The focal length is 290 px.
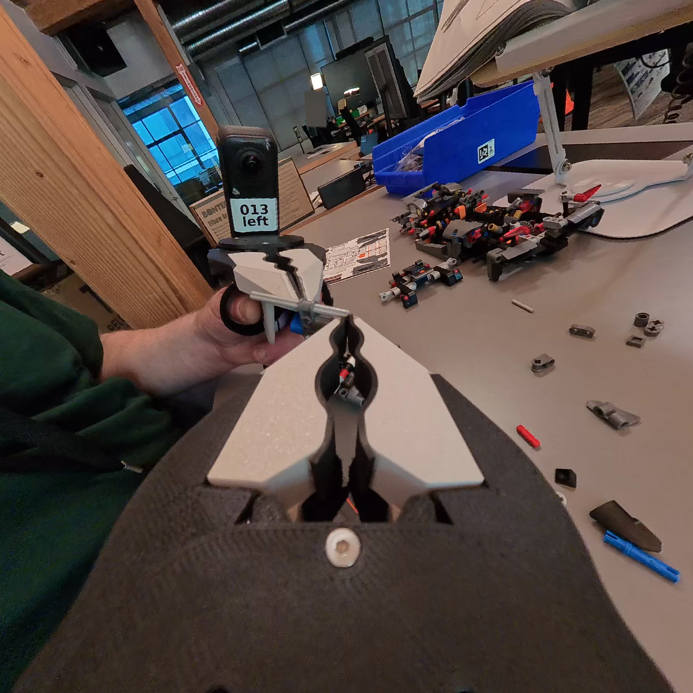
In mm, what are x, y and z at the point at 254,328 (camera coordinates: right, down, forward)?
(-72, -14, 228)

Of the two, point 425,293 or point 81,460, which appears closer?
point 81,460

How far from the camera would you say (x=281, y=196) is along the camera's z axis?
2.536 ft

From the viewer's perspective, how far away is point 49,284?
2.21m

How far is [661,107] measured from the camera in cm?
224.2

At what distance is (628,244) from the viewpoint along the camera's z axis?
0.923 ft

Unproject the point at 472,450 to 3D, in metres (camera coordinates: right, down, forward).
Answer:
(0.031, 0.025, 0.071)

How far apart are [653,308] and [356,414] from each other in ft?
0.79

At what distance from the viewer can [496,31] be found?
1.017ft

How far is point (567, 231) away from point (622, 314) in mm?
112

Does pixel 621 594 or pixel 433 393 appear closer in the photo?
pixel 433 393

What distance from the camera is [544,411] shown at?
0.19 metres

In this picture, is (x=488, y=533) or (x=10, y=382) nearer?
(x=488, y=533)

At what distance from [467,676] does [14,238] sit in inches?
34.73

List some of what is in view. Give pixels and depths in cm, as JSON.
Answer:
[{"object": "red pin", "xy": [528, 436], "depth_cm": 18.1}, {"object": "grey table", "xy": [469, 356], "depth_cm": 25.1}, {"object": "wooden post", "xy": [75, 187], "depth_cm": 56.8}, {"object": "blue axle", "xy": [641, 557], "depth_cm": 12.6}, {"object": "part-built dark car chassis", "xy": [487, 229], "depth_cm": 34.0}, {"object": "small grey connector", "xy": [308, 313], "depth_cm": 15.3}]

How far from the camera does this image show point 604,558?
13.4 centimetres

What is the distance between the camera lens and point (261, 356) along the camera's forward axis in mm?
251

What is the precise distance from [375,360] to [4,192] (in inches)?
33.26
